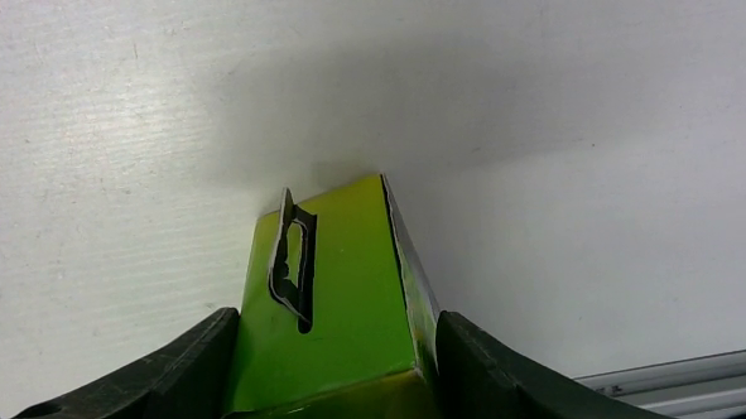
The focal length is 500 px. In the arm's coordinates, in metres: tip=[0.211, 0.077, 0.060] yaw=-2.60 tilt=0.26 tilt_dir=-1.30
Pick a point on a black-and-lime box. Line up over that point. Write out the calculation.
Black-and-lime box: at (332, 417)
Where the gripper would land: (329, 310)
Error right in the image ≈ -0.002 m
Error up in the image ≈ 0.004 m
Image right, in the arm's axes = (cos(yaw), sin(yaw)) = (cos(-2.60), sin(-2.60)) = (-0.857, -0.516)
Image up, in the arm's axes = (-sin(yaw), cos(yaw)) = (0.516, -0.857)
Move = error right * image right + error up * image up = -0.002 * (-0.857, -0.516) + 0.004 * (0.516, -0.857) = (0.004, -0.002) m
Goal = tip + move = (0.211, 0.077) + (0.004, -0.002) = (0.215, 0.075) m
Distance to move = sqrt(0.004^2 + (-0.002)^2) = 0.004 m
Lined up before moving (within 0.02 m)? 0.004 < 0.02, so yes
